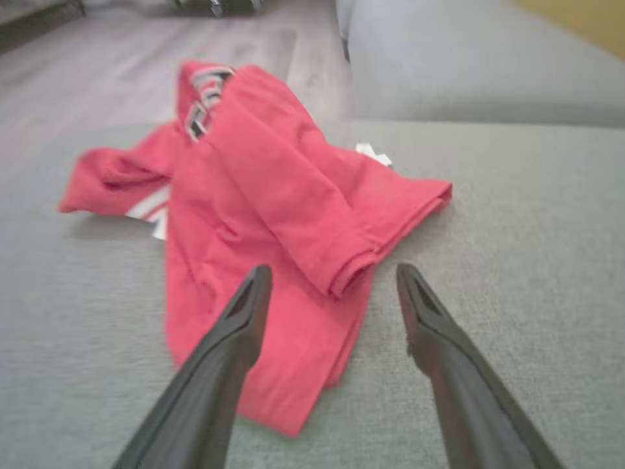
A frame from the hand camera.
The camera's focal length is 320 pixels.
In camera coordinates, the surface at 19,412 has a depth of 145 mm.
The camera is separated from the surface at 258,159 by 171 mm.
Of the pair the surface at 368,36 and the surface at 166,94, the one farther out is the surface at 166,94.
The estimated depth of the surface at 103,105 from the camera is 1220 mm.
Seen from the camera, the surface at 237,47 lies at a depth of 1735 mm.
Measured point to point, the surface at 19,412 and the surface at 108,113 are 1302 mm apart.
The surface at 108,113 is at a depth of 1184 mm.
